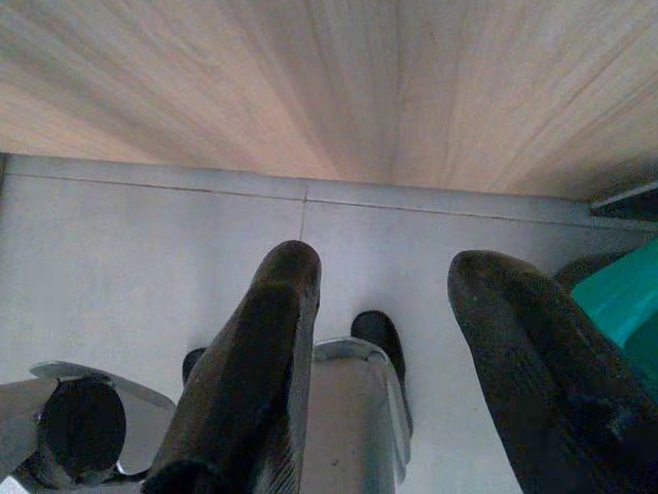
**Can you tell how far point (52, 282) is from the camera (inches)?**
26.8 inches.

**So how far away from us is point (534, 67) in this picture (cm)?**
21.1 centimetres.

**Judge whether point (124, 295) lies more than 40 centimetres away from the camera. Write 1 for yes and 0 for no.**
1

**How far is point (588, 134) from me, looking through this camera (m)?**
0.291 metres.

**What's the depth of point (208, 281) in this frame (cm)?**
63.7 centimetres.

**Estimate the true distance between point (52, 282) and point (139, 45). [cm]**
59.1 centimetres.

